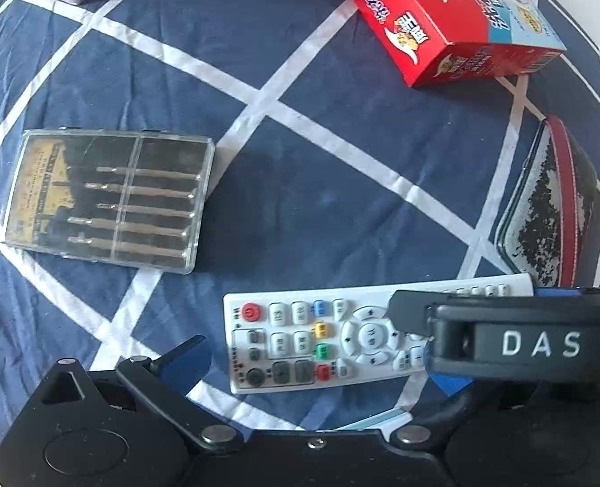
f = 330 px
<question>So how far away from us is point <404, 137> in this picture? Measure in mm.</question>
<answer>186 millimeters</answer>
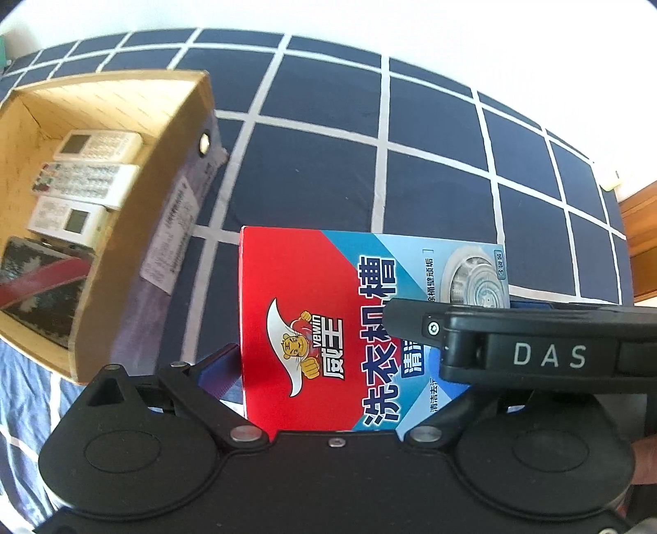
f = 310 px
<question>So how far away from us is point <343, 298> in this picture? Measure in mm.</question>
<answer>132 millimeters</answer>
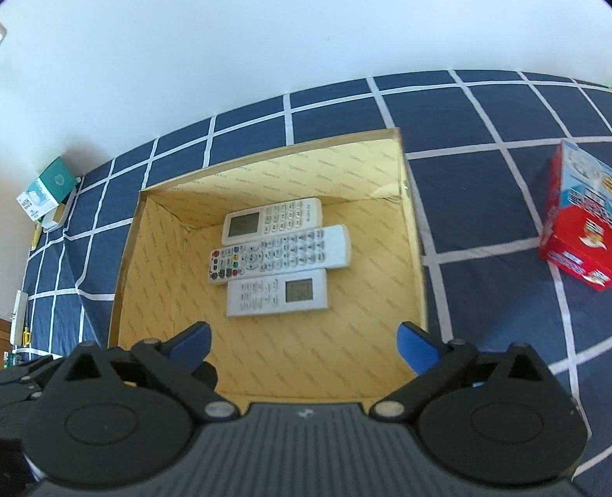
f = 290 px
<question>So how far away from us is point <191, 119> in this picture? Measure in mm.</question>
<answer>523 millimeters</answer>
